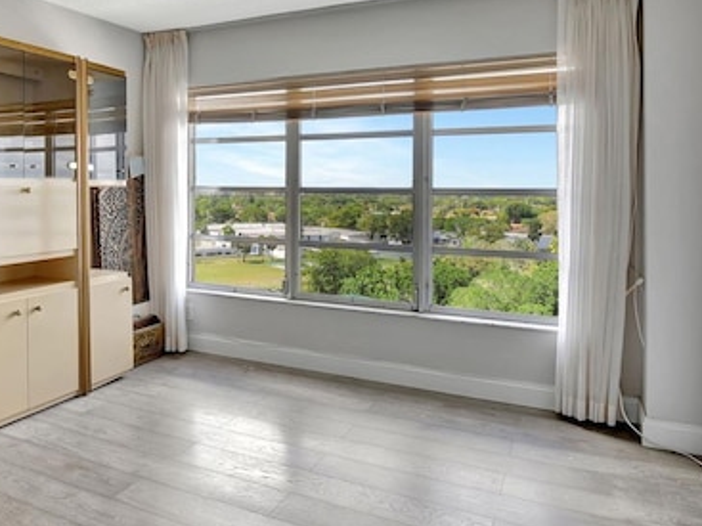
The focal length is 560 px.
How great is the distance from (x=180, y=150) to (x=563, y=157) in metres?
2.81

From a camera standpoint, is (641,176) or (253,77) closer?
(641,176)

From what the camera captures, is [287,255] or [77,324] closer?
[77,324]

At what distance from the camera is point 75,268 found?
3.63m

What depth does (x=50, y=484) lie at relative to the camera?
2575 millimetres

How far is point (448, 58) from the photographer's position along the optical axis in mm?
3753

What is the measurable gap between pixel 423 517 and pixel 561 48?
2.73 meters

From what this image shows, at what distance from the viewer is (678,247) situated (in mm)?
3210

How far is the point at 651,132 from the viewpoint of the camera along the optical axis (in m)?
3.20

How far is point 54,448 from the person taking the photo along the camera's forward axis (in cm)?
293

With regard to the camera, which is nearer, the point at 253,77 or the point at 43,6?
the point at 43,6

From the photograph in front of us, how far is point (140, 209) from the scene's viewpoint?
453cm

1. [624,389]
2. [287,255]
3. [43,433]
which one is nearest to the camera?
[43,433]

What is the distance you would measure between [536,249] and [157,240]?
290 centimetres

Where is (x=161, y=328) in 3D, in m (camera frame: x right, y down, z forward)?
(-1.60, 0.54, 4.57)

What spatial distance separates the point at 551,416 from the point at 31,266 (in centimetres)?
361

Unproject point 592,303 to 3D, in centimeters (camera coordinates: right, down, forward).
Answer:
(139, 22, 357)

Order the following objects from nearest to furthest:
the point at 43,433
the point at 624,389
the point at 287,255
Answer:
the point at 43,433
the point at 624,389
the point at 287,255

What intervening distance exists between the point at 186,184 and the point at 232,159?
442mm

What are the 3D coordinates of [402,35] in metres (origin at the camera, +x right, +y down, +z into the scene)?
(0.34, -1.58, 3.83)

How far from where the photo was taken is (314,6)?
3.90 meters

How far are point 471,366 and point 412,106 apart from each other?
1.84 m

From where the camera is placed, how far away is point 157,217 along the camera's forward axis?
4.51 meters
